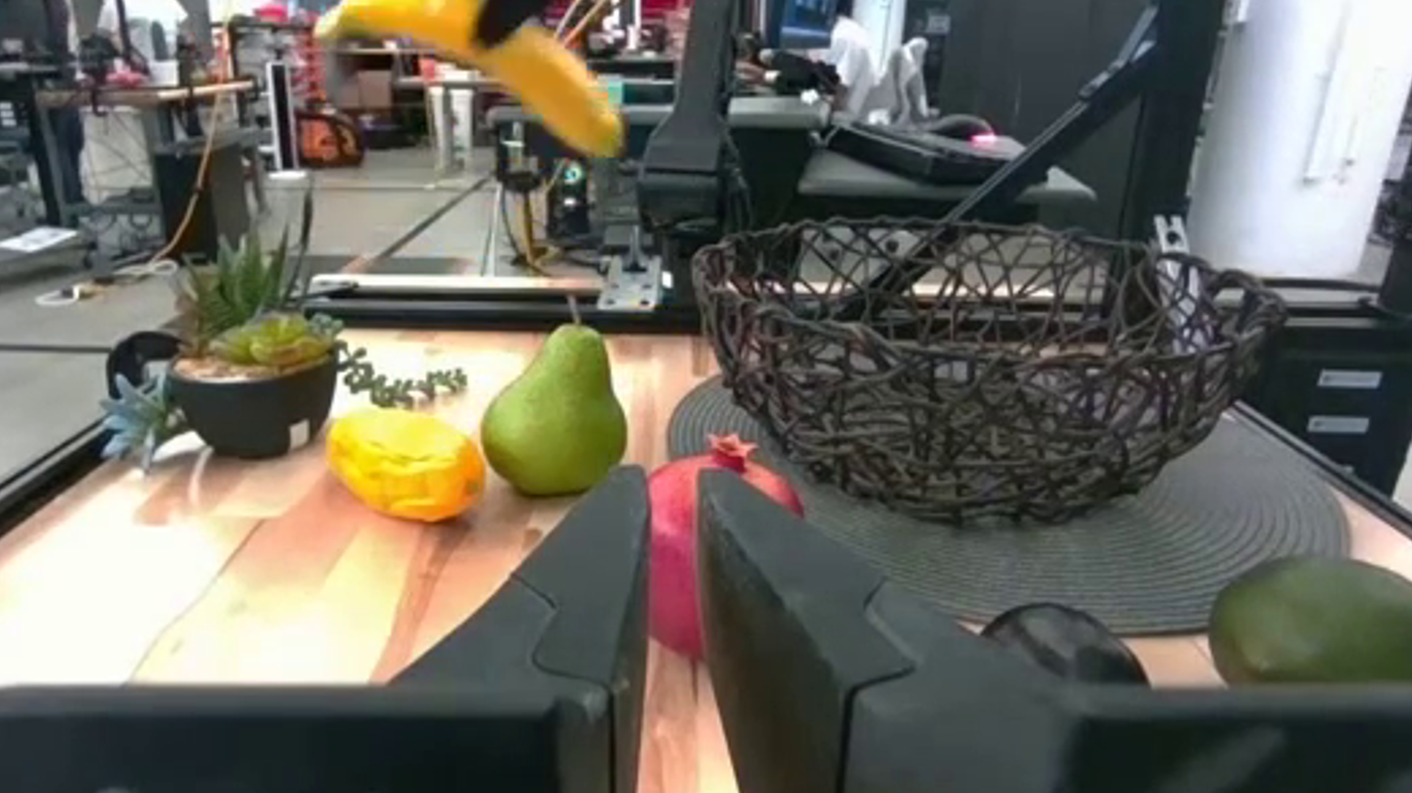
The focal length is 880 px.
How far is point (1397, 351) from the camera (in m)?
0.710
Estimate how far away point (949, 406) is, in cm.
40.3
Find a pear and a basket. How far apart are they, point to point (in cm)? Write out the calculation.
Pear: pixel (552, 433), depth ≈ 48.2 cm
Basket: pixel (995, 392), depth ≈ 40.4 cm
Gap across the image ≈ 20.9 cm
Depth gap = 48.2 - 40.4 = 7.8 cm
Straight-line distance = √(gap across the image² + depth gap²) = √(20.9² + 7.8²) = 22.3 cm
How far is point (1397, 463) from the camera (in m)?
0.742
